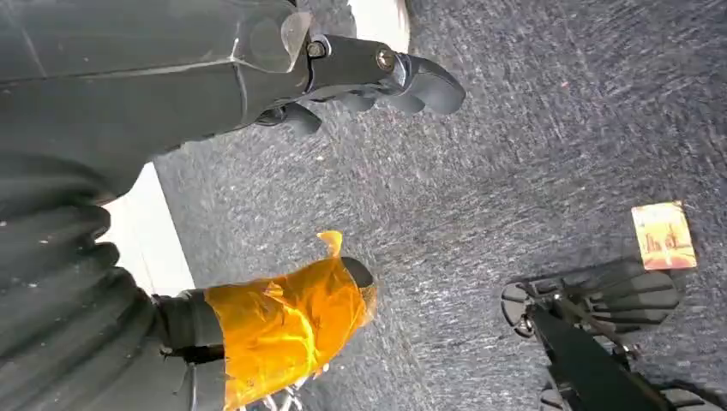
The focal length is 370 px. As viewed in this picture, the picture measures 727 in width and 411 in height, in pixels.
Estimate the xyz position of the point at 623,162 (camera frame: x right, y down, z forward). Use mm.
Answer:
(355, -63, 508)

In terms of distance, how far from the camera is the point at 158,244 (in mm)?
1287

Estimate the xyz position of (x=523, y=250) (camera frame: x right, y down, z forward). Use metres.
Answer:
(0.256, 0.072, 0.611)

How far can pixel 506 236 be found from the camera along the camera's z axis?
62.5 cm

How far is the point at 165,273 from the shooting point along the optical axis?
1281 mm

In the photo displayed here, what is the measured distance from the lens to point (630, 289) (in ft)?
1.682

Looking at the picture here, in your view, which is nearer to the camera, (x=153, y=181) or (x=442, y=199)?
(x=442, y=199)

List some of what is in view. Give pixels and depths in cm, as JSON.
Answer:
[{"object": "floor", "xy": [514, 171], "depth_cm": 59.9}]

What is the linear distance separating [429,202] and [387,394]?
47.8 centimetres

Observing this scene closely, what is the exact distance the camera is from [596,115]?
1.699ft

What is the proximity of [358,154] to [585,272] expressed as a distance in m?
0.470

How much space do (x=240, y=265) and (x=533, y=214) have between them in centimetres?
84.9

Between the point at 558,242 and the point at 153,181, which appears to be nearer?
the point at 558,242

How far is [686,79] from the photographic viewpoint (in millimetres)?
457

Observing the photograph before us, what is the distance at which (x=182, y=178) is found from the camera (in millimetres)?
1224

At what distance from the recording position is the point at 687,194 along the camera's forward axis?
474 mm

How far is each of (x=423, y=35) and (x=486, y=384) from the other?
2.168 ft

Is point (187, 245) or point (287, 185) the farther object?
point (187, 245)
